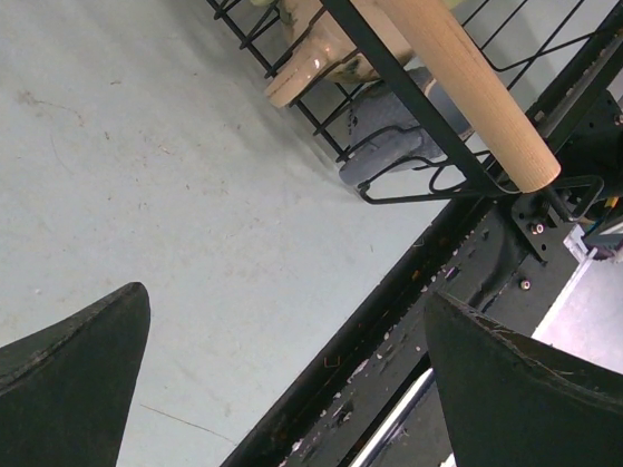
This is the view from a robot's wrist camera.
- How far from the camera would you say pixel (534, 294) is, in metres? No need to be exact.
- 0.46 m
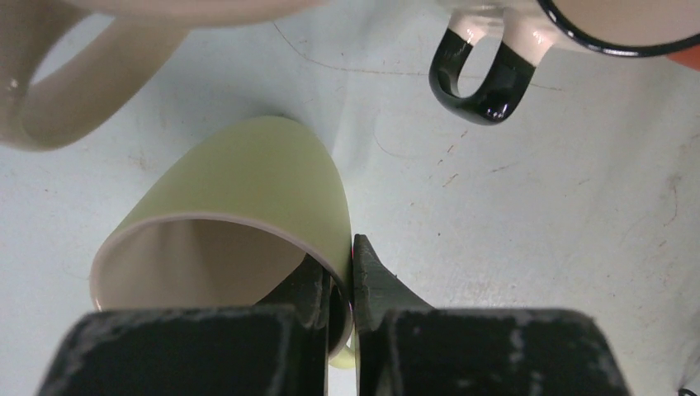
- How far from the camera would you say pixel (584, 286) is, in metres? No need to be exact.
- 0.27 m
